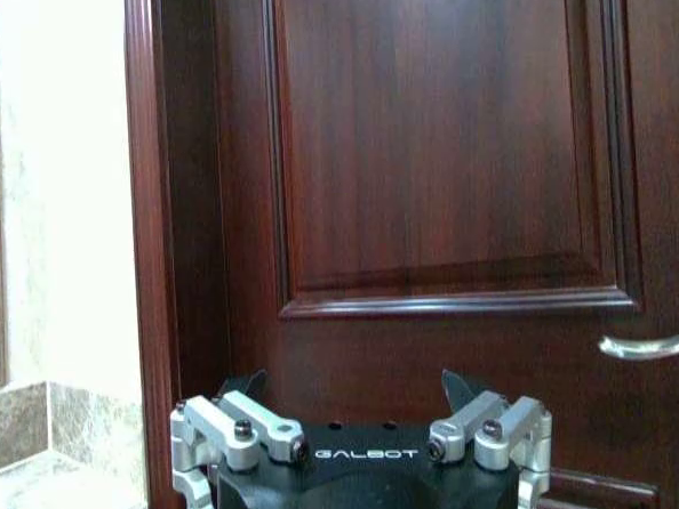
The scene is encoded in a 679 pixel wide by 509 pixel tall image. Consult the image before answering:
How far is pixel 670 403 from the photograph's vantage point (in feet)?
1.013

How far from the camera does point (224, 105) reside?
0.602 meters

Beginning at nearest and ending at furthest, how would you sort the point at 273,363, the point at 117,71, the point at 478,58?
the point at 478,58 < the point at 273,363 < the point at 117,71

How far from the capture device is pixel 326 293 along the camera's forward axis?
50.0cm

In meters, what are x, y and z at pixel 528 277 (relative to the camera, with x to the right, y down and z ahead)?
(0.186, 0.017, 0.370)

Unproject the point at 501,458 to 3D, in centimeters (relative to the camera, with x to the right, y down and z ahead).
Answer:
(5.4, 5.1, 12.6)

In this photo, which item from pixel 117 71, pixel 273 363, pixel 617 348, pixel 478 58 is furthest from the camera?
pixel 117 71

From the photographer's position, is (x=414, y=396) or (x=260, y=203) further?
(x=260, y=203)

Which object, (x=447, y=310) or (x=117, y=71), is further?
(x=117, y=71)

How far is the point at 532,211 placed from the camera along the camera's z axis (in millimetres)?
369

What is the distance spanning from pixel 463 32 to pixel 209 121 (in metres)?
0.385

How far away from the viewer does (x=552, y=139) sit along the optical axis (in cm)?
36.0

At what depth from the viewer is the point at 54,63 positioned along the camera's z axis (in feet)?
2.582

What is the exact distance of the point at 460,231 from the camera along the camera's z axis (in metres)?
0.407

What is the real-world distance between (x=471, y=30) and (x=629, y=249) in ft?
0.727

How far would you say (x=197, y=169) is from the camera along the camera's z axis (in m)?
0.570

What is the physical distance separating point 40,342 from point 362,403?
26.83 inches

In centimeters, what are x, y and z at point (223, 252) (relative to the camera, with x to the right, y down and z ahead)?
(-18.3, -0.2, 59.5)

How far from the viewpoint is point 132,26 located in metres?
0.533

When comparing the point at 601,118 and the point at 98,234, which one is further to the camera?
the point at 98,234

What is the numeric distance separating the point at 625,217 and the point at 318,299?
1.106ft

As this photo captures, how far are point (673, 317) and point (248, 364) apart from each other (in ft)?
1.628

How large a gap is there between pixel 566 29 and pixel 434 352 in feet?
0.888
